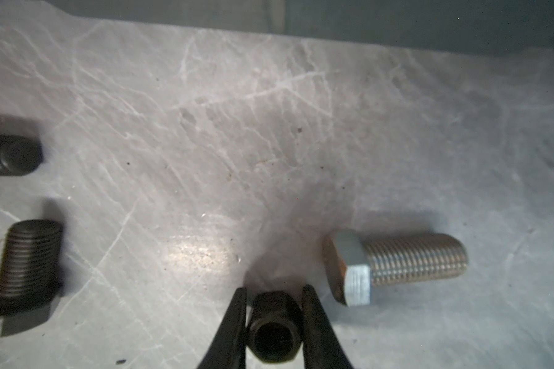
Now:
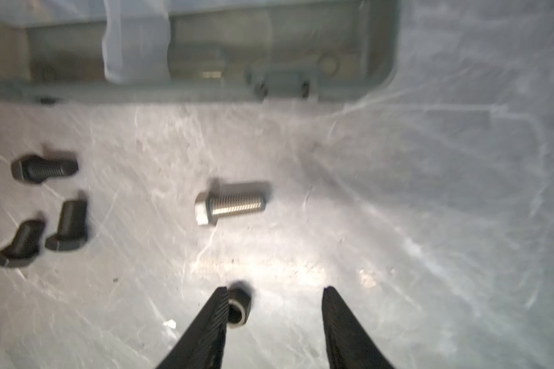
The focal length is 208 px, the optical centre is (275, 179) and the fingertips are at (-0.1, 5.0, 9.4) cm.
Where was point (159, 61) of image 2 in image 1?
out of view
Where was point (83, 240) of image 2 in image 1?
[56, 299]
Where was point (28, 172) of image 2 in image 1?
out of view
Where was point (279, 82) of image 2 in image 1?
out of view
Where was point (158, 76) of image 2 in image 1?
out of view
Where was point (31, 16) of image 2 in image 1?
out of view
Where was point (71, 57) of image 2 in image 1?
out of view
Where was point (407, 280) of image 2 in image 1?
out of view
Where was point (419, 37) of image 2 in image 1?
out of view
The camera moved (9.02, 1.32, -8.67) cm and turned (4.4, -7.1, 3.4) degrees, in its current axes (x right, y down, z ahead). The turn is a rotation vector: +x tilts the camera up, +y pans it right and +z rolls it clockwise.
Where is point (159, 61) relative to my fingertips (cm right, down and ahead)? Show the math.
In image 1: out of view, so can't triangulate
Estimated depth ≈ 15.0 cm
Right of the camera ≈ -8.3 cm
Down from the camera ≈ -8.0 cm
Offset = (right, down, depth) − fingertips = (-8.3, -8.0, 15.0) − (-0.1, 5.0, 9.4) = (-8.2, -13.0, 5.6) cm
If I closed now, would that point be between the fingertips? no
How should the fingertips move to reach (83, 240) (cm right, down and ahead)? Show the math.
In image 1: (56, 299)
Lens distortion: small
With the camera's turn undone = (56, 299) rotated by (-4.4, 7.1, -3.4) degrees = (103, 318)
Disparity in y = 318 − 240 = 78 px
Pixels from centre = 318 − 179 = 139 px
Depth = (focal length × move down − pixels from centre × move ahead) ÷ disparity = (208 × 1.32 − 139 × (-8.67)) ÷ 78 = (274.56 − (-1205.13)) ÷ 78 = 1479.69 ÷ 78 = 19.0 cm
Right of the camera ≈ -17.6 cm
Down from the camera ≈ 5.3 cm
Offset = (right, down, depth) − fingertips = (-17.6, 5.3, 19.0) − (-0.1, 5.0, 9.4) = (-17.5, 0.3, 9.6) cm
If I closed now, would that point be between the fingertips? no
